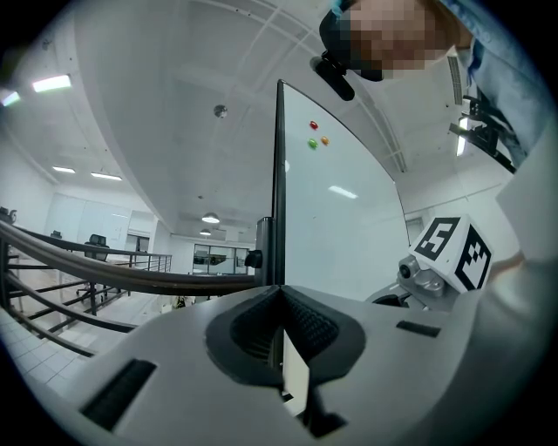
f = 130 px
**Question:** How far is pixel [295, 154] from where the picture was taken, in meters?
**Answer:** 0.26

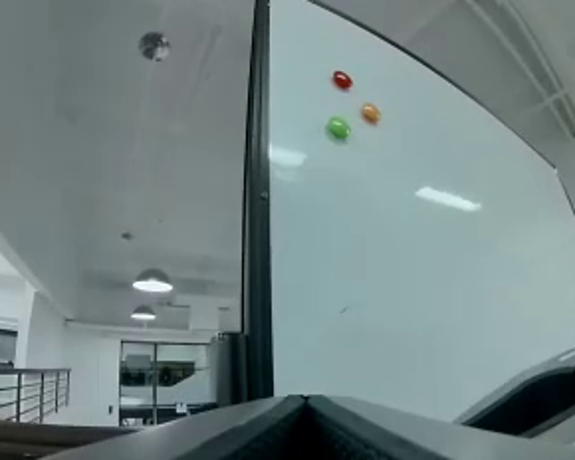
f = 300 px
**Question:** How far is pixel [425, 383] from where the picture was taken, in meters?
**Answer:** 0.24

